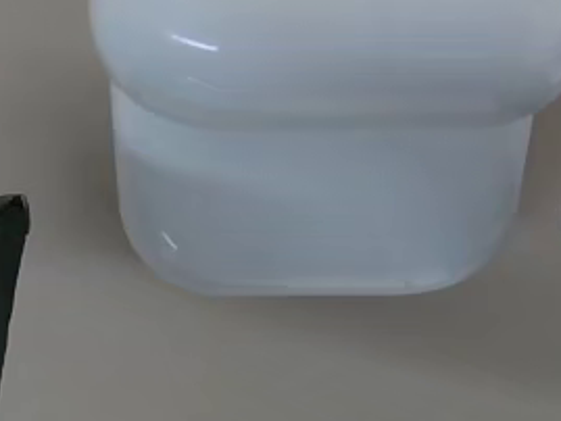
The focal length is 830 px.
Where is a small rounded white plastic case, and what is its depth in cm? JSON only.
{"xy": [330, 86], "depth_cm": 8.0}
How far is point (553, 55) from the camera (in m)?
0.079
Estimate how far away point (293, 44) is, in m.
0.078
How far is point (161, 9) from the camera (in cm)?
7.9
